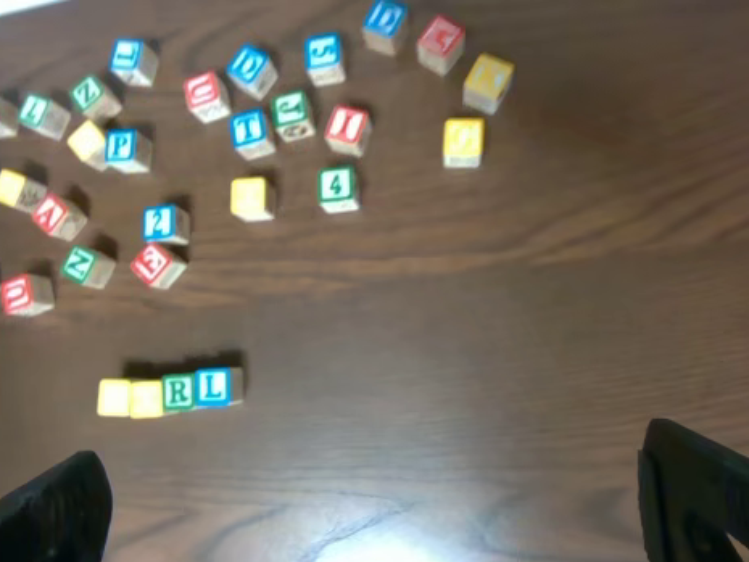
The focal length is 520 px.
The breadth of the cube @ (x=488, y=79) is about 3.4 cm.
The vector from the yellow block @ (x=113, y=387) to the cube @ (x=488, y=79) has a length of 41.4 cm.
